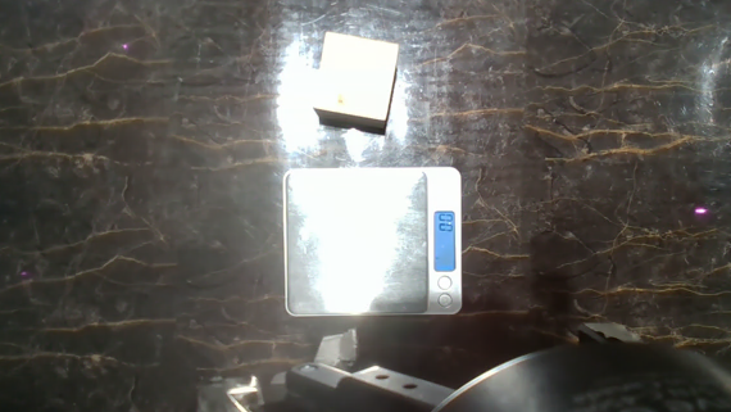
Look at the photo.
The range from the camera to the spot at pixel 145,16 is 420 millimeters.
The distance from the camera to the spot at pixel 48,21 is 420 millimeters.
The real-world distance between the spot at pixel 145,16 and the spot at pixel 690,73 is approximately 395 millimeters.
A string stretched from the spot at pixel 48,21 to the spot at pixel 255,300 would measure 252 millimeters.
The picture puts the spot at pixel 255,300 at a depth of 425 millimeters.
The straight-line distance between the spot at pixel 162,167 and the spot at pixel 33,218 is 101 millimeters.
